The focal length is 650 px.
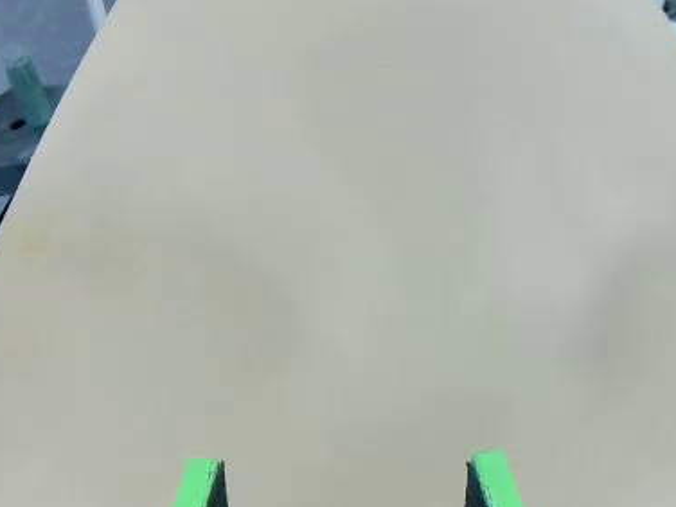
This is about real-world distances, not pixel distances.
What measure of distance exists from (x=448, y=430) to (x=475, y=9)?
0.447 meters

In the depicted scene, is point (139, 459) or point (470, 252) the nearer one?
point (139, 459)

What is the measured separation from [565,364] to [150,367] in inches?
9.46

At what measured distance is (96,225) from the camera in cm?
43.7

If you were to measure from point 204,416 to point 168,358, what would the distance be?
45 millimetres

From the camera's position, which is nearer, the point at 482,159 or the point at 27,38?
the point at 482,159

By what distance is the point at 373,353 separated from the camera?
0.366 m

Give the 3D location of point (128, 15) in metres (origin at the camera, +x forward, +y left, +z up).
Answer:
(0.636, 0.219, 0.254)

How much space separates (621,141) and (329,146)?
9.09 inches

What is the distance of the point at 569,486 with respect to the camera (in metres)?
0.309

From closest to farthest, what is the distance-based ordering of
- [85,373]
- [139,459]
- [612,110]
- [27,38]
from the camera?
[139,459], [85,373], [612,110], [27,38]

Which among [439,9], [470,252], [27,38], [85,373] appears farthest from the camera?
[27,38]

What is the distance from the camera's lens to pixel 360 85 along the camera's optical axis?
1.736 feet

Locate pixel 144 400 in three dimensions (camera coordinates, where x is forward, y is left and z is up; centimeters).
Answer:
(34.9, 10.9, -8.1)

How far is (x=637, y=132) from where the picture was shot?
1.616 ft

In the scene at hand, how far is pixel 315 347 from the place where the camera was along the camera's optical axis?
0.368m

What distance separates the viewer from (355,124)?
1.629ft

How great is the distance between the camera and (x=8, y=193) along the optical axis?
49.54 inches

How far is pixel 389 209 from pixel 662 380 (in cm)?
20.8

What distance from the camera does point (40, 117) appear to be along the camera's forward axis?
50.08 inches

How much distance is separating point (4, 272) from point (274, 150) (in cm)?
21.4

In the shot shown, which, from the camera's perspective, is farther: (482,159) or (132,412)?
(482,159)

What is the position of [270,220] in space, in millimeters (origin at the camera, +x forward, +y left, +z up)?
(434, 45, 22)
